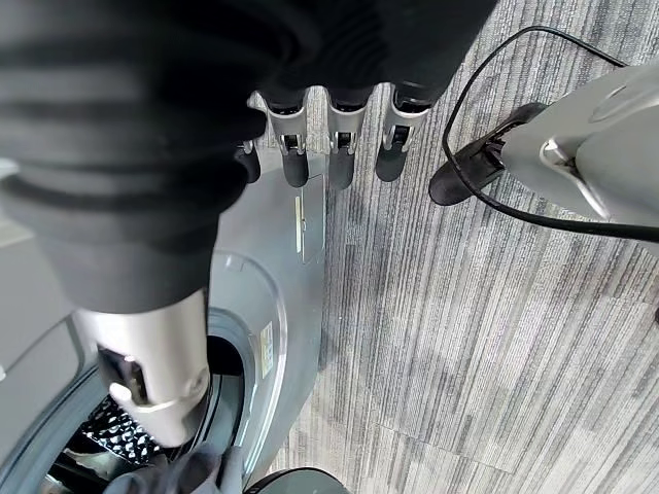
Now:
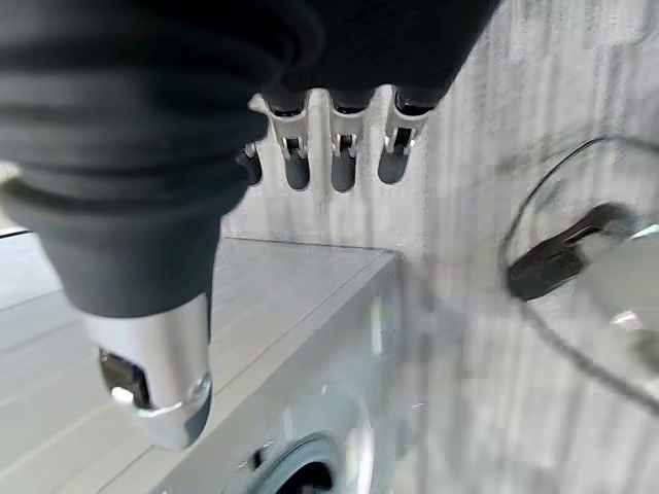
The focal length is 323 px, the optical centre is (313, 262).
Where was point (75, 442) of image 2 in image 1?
out of view
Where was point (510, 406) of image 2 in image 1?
[422, 314]
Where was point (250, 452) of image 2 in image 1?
hidden
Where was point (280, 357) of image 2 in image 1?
hidden
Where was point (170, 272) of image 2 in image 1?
on the gripper
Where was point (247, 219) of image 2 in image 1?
hidden
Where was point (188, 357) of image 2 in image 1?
on the gripper
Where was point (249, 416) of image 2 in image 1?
hidden
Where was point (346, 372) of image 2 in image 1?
[260, 255]
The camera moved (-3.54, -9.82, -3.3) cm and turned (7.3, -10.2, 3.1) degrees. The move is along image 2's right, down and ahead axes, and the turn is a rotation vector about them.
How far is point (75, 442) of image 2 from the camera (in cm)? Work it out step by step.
Match in image 1: out of view, so can't triangulate
Depth ≈ 23.9 cm
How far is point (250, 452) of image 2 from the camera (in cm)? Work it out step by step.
Match in image 1: hidden, so can't triangulate
Depth ≈ 28.0 cm
